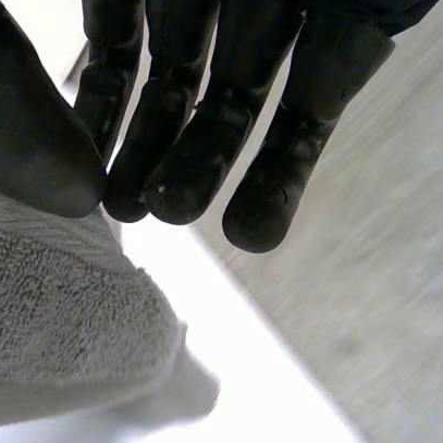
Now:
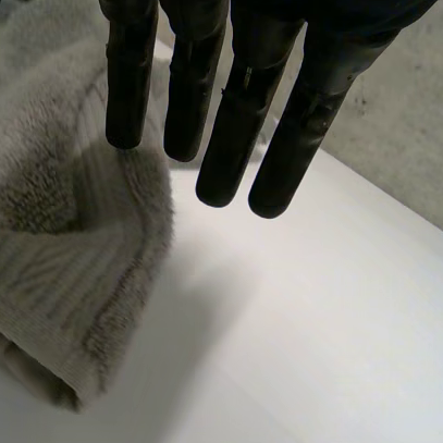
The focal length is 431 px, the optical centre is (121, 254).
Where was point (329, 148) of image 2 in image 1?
[314, 375]
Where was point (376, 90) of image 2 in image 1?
[366, 338]
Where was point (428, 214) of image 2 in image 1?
out of view
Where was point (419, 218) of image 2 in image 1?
out of view
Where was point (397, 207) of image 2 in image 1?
out of view
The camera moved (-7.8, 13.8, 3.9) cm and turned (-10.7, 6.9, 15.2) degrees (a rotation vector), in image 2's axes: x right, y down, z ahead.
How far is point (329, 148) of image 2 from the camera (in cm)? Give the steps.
Match in image 1: (314, 375)
Lens distortion: small
With the camera's turn undone = (314, 375) rotated by (10.7, -6.9, -15.2) degrees = (264, 245)
Disparity in y = 245 − 148 = 97 px
Pixels from centre = 245 − 254 = -9 px
Depth = (focal length × move down − pixels from centre × move ahead) / disparity = (431 × 13.8 − (-9) × 3.9) / 97 = (5947.8 − (-35.1)) / 97 = 5982.9 / 97 = 61.7 cm
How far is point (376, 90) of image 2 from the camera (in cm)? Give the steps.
Match in image 1: (366, 338)
Lens distortion: small
With the camera's turn undone = (366, 338) rotated by (10.7, -6.9, -15.2) degrees = (303, 199)
Disparity in y = 199 − 90 = 109 px
Pixels from centre = 199 − 254 = -55 px
Depth = (focal length × move down − pixels from centre × move ahead) / disparity = (431 × 13.8 − (-55) × 3.9) / 109 = (5947.8 − (-214.5)) / 109 = 6162.3 / 109 = 56.5 cm
